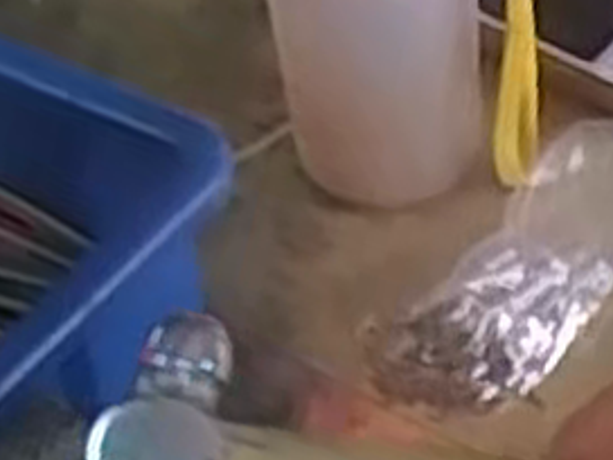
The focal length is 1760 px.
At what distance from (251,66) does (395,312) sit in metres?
0.12

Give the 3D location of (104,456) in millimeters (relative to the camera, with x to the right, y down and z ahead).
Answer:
(-36, 41, 327)

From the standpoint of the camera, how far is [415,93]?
52.2 centimetres

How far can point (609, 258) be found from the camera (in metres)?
0.51

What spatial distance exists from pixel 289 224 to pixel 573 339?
0.10 metres

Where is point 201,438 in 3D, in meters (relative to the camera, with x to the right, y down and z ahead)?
(-0.019, 0.038, 0.329)

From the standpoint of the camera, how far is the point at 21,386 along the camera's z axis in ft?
1.44

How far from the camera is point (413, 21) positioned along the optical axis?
1.644ft

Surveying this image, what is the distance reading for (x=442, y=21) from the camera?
0.50 meters

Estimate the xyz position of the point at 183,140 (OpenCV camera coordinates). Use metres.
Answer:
(-0.033, -0.024, 0.477)

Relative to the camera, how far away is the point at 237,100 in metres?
0.59

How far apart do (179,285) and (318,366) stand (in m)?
0.06

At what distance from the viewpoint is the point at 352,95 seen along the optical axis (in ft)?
1.71

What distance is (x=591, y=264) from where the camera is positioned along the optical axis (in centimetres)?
50.6

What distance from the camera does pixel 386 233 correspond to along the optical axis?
1.778ft
